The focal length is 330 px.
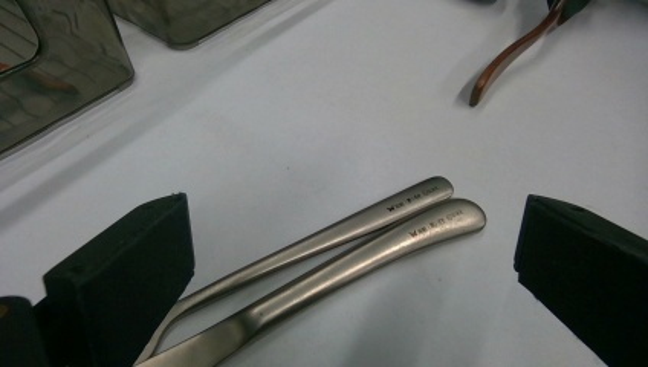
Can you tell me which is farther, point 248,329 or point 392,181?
point 392,181

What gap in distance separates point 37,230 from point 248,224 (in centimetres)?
7.9

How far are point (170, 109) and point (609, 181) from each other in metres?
0.235

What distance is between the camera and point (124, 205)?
13.6cm

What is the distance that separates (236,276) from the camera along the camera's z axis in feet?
0.406

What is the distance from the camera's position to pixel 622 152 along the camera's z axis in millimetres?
193

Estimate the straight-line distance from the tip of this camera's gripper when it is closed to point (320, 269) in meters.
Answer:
0.030

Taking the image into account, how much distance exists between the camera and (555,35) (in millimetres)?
265

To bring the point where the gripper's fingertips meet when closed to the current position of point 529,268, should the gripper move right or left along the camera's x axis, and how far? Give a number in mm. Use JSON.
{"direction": "right", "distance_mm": 42}

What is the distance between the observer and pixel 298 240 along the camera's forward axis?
5.32 inches

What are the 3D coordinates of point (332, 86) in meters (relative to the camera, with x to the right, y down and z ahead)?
(0.005, -0.057, 0.195)

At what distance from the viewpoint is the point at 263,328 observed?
112mm

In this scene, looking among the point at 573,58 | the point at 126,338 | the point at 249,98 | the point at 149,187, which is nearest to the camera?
the point at 126,338

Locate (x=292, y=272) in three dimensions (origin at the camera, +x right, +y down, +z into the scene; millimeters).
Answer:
(-12, 34, 128)

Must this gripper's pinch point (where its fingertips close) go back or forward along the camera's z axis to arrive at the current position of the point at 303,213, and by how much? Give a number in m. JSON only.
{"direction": "forward", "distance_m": 0.030}

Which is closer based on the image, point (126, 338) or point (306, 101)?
point (126, 338)

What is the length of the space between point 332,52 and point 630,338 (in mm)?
198

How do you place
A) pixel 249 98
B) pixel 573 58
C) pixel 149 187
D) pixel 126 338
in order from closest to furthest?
pixel 126 338, pixel 149 187, pixel 249 98, pixel 573 58

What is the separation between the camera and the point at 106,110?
0.163 metres

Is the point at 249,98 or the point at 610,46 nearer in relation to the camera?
the point at 249,98

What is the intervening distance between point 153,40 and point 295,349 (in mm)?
191

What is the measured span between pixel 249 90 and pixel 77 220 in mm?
102

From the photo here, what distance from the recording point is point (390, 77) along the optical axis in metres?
0.207

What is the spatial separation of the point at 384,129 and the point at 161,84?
123mm

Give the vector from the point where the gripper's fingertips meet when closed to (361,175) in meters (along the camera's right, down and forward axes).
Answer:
(0.008, -0.011, 0.046)

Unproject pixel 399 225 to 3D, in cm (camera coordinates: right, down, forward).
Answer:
(3.2, 1.8, 14.0)

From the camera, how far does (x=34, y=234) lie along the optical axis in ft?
0.408
